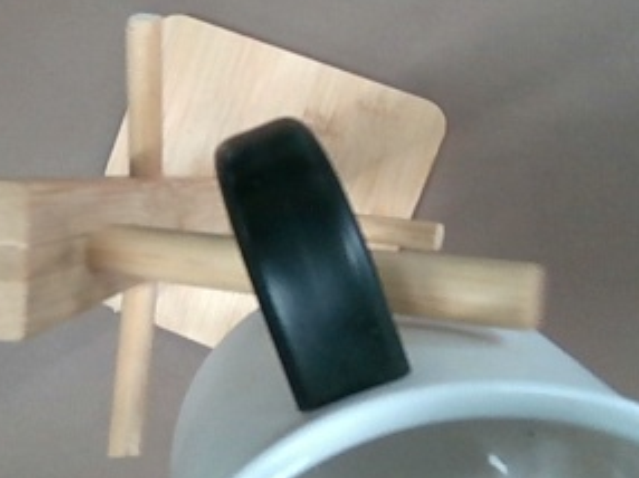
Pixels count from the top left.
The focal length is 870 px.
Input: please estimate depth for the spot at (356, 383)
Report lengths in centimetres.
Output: 11.3 centimetres
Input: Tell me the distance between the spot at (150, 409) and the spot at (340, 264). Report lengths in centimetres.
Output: 39.2 centimetres
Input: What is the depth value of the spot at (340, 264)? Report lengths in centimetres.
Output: 11.1 centimetres
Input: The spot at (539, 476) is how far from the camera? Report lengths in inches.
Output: 7.3 inches
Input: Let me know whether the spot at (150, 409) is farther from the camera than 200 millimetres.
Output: Yes
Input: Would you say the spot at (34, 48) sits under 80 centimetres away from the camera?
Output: Yes
